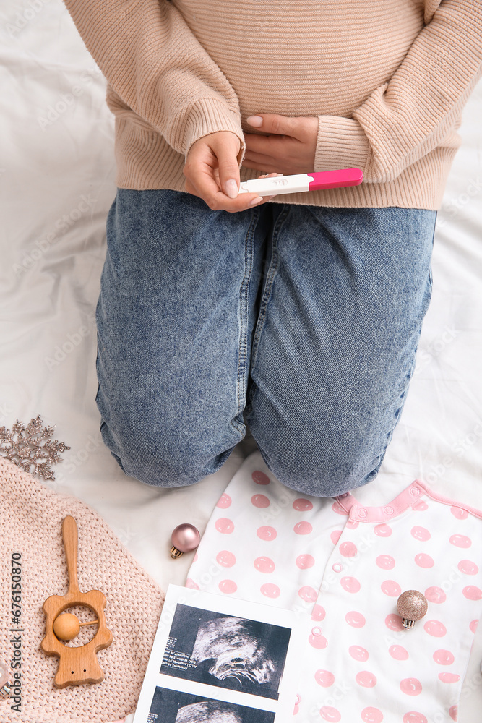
The blue jeans at <258, 336> lies at a distance from the ultrasound photo print at <226, 651> of about 0.306 metres.
The depth of the blue jeans at <258, 336> is 0.917 metres.
The actual distance between the wooden baby rattle at <71, 625> and pixel <418, 217> is close to 0.514 metres.
The camera sees the wooden baby rattle at <71, 625> at a depth of 0.840 metres.
From where the picture was taken, pixel <71, 212> is about 1.104 metres away.
The ultrasound photo print at <226, 651> sits 0.846 metres from the camera.
